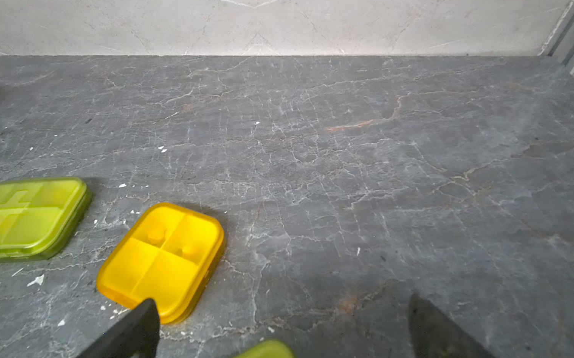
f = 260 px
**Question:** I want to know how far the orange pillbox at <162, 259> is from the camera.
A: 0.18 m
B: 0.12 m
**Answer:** A

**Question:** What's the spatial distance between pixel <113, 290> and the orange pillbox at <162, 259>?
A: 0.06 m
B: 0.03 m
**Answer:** B

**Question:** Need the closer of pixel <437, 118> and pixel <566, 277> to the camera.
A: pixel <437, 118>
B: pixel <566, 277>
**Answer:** B

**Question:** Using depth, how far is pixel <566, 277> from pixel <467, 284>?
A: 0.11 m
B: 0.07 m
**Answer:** B

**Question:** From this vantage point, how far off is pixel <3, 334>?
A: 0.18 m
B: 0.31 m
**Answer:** A

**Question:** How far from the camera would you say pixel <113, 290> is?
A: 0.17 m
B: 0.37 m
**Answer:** A

